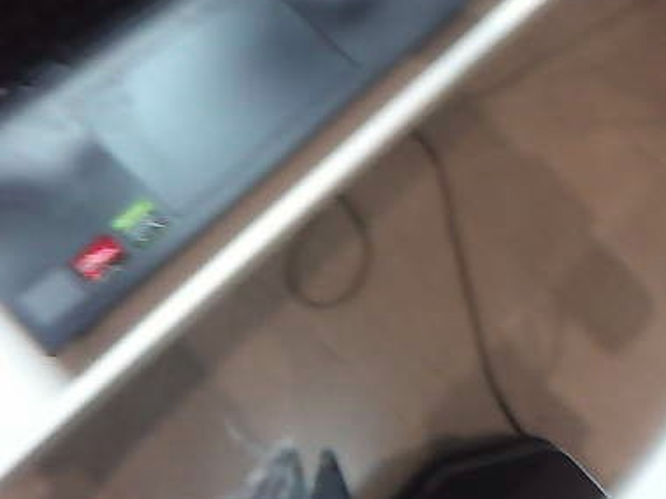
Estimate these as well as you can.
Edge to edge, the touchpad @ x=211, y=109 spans 117 mm.
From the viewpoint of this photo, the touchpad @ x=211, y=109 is 387 mm away.
